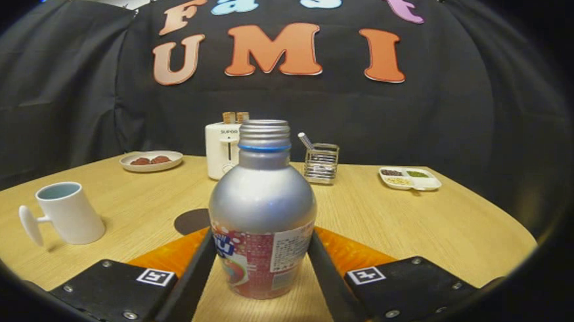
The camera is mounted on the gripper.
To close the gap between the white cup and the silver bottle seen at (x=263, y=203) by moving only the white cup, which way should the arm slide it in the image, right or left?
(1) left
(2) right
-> (2)
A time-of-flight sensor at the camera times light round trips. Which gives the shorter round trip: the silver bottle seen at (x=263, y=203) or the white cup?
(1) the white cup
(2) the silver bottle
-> (2)
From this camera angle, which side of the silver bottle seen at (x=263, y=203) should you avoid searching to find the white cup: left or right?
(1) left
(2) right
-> (2)
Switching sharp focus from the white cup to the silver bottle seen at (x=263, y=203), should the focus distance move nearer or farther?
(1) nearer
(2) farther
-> (1)
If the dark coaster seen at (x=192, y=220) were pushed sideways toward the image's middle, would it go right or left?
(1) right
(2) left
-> (1)
